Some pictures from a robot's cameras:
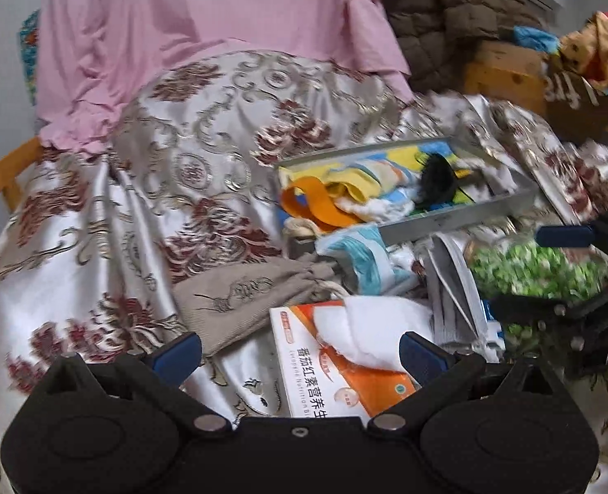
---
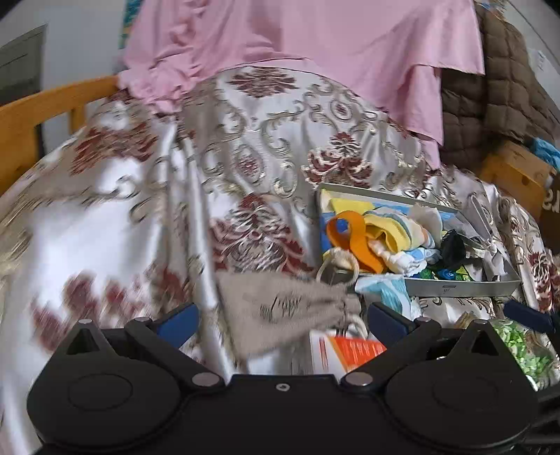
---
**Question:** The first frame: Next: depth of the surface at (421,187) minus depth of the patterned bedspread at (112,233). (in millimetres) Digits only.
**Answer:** 94

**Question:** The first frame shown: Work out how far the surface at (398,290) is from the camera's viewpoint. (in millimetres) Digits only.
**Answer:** 274

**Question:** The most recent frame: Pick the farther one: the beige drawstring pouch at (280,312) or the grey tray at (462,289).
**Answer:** grey tray

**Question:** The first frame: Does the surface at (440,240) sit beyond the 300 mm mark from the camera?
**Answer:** No.

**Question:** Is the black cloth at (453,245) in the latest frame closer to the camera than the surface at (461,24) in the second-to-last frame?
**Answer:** Yes.

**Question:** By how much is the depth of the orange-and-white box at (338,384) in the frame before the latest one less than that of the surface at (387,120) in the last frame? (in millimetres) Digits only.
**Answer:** 430

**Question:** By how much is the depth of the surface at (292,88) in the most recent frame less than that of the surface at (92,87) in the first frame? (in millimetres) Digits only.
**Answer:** 131

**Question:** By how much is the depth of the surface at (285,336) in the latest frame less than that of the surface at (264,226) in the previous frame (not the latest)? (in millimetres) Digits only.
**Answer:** 203

